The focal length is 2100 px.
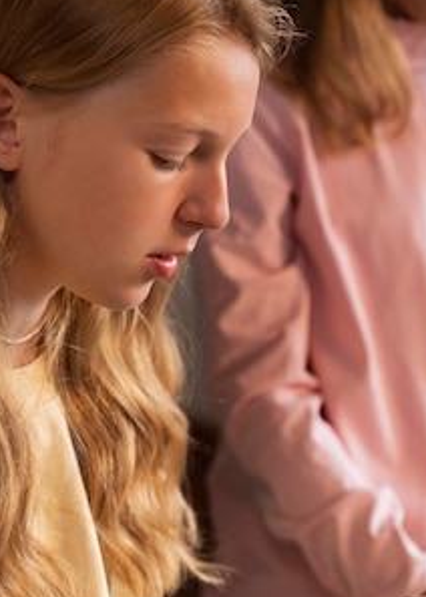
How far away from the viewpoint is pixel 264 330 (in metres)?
2.05

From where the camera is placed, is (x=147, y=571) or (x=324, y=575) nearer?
(x=147, y=571)

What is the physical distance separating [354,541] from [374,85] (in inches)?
18.0

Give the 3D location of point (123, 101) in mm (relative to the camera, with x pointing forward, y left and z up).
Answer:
(1356, 58, 127)

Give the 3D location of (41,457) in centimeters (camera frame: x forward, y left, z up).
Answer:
(146, 12, -11)

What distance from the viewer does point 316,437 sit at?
1.98 meters

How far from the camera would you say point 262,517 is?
210 cm

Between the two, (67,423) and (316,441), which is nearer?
(67,423)

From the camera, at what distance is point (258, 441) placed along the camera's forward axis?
2011mm

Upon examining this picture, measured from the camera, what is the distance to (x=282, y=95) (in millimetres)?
2065

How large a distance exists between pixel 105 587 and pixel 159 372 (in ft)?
0.73

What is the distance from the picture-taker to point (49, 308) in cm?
150

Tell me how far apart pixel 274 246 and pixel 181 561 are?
51 cm

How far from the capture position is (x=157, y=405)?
1595mm

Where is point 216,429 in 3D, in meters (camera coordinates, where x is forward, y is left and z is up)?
(2.94, 0.00, -0.18)

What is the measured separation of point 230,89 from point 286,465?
682mm

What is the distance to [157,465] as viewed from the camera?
5.21ft

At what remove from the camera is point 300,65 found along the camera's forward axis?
2.07m

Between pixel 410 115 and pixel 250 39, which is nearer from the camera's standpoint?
pixel 250 39

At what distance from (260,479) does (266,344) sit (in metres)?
0.13

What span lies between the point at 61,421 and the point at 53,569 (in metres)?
0.13
